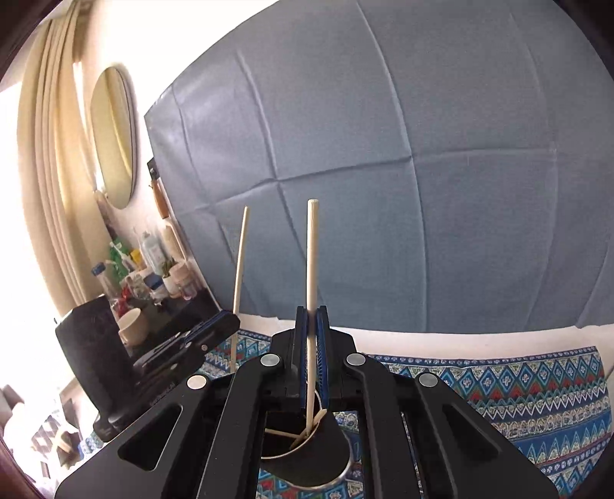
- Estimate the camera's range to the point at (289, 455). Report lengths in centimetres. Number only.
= 13.6
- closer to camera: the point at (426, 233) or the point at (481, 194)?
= point at (481, 194)
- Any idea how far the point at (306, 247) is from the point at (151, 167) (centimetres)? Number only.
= 50.9
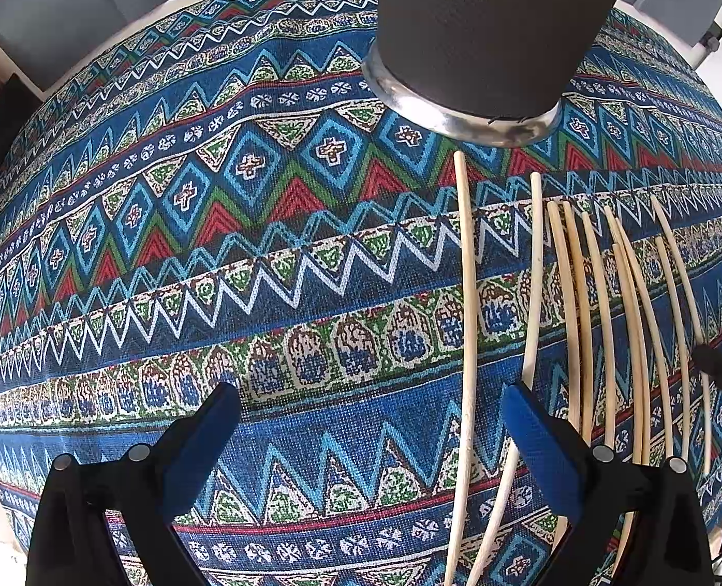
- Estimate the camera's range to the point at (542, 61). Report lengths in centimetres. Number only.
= 8.8
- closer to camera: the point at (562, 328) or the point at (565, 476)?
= point at (565, 476)
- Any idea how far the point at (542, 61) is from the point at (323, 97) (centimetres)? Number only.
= 10.8
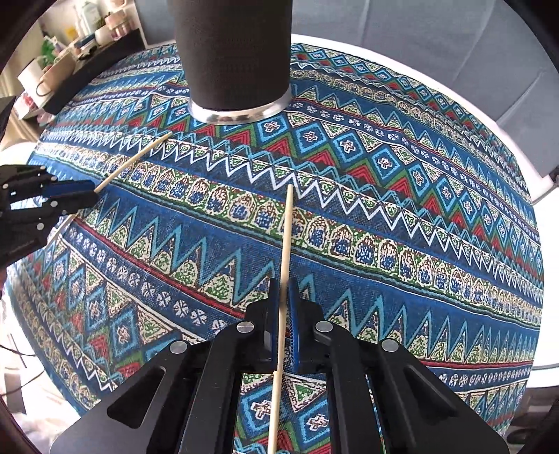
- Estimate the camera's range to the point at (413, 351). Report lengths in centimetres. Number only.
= 11.3
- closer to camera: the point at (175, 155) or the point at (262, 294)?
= point at (262, 294)
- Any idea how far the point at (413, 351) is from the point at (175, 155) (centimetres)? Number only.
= 24.8
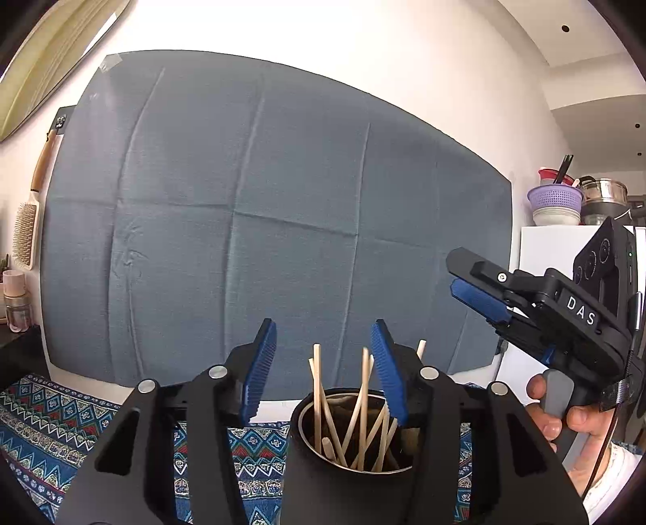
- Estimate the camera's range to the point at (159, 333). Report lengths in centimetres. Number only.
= 31.1
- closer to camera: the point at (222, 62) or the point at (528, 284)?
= point at (528, 284)
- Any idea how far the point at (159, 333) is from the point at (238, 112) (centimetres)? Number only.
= 37.0
